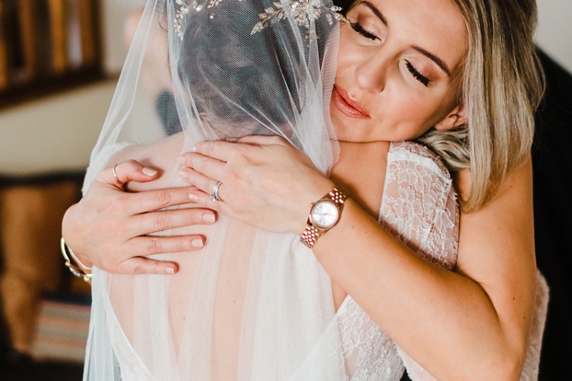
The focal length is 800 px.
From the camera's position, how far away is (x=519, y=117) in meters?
1.10

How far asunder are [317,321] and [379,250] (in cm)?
13

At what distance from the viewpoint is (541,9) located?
2412mm

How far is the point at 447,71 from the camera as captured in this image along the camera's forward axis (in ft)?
3.51

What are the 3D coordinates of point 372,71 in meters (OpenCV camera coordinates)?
(0.11, -0.16, 1.04)

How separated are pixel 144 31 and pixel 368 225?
0.35 meters

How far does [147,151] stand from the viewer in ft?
3.43

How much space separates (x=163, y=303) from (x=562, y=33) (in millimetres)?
1838

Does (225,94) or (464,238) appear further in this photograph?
(464,238)

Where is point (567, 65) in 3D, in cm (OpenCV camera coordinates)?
(88, -39, 244)

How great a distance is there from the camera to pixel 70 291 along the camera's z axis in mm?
2603

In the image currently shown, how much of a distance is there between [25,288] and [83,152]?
748 millimetres

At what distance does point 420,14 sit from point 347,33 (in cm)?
10

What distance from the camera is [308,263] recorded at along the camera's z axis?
973 mm

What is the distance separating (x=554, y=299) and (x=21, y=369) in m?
1.59

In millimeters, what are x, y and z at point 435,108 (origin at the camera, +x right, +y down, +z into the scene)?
(208, -114, 1099)

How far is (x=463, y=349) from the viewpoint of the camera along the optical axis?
0.95 meters

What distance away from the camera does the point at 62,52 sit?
10.1 feet

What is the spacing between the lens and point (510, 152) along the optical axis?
3.64ft

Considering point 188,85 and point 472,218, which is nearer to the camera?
point 188,85
